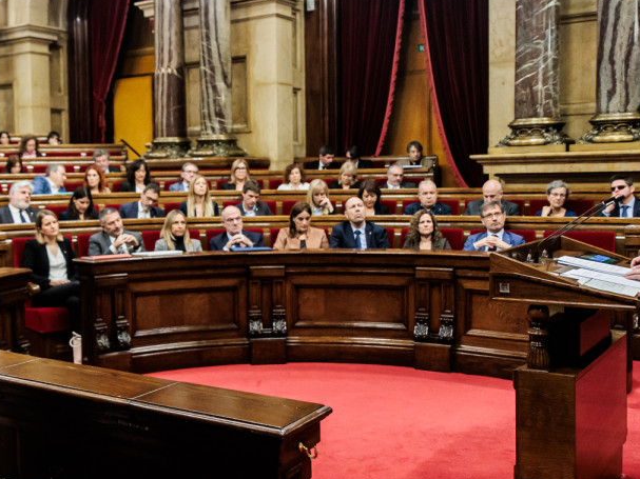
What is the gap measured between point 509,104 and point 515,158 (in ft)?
3.03

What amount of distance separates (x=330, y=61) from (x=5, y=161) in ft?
13.1

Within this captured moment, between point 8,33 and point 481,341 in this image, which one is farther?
point 8,33

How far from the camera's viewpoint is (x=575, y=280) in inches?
91.3

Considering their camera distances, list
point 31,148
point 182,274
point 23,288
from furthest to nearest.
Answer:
point 31,148 → point 182,274 → point 23,288

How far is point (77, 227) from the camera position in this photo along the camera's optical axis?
5.31m

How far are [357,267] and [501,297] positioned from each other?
244cm

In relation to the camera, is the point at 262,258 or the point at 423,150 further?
the point at 423,150

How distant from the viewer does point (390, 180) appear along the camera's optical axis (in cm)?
755

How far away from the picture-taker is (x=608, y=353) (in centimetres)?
287

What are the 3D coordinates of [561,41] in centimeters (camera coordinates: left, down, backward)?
(-206, -171, -758)

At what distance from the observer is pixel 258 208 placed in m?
6.35

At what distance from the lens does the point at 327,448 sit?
334cm

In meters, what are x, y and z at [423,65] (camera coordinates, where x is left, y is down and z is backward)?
(-1.18, -2.02, -9.99)

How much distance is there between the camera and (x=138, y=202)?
612cm

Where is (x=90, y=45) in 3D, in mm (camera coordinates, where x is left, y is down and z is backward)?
(3522, -2990, -12553)

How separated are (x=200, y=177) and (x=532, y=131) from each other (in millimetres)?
2923

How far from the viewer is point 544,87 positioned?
24.0ft

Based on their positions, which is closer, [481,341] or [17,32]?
[481,341]

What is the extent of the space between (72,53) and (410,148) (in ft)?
20.9

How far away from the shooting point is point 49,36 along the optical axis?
12.1 metres

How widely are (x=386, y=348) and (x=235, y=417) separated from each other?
130 inches

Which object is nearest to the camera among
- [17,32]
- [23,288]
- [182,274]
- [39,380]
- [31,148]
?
[39,380]
